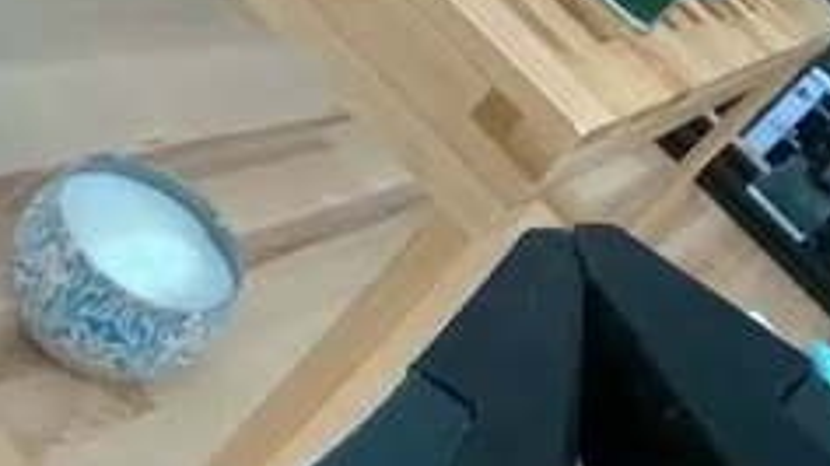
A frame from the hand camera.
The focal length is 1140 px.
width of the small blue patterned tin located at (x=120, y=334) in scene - 6.3cm.
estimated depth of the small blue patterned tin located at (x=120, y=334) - 29.2cm.
